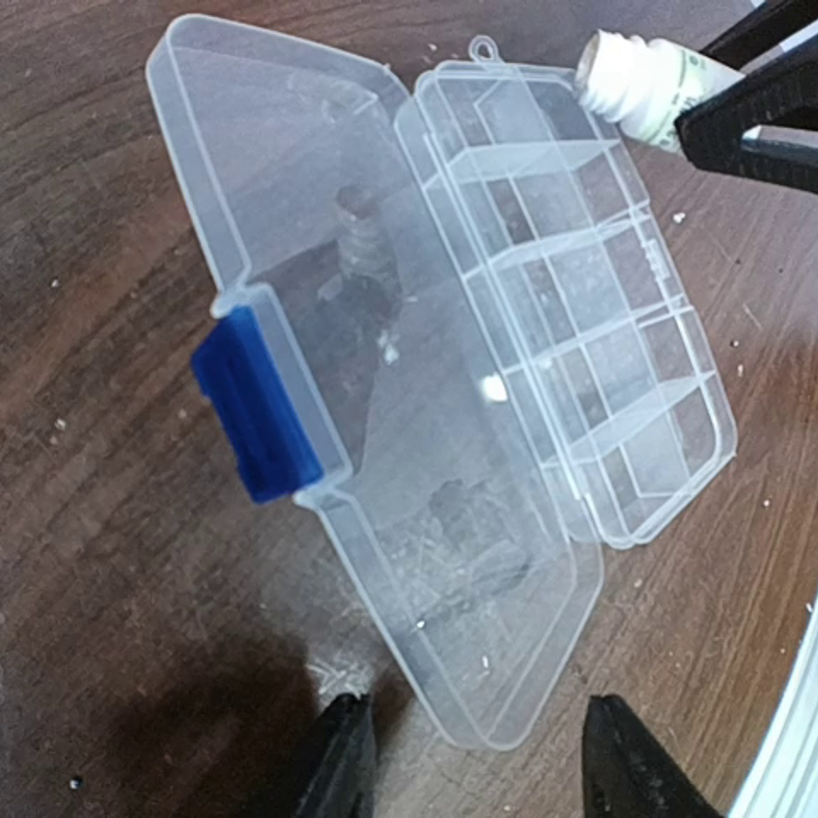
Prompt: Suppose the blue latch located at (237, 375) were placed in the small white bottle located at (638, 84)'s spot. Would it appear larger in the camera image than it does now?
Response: no

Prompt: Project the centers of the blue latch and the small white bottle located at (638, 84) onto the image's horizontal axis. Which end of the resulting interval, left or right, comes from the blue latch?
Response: left

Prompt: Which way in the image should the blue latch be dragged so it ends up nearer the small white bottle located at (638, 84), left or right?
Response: right

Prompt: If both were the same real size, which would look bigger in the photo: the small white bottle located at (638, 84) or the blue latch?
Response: the blue latch

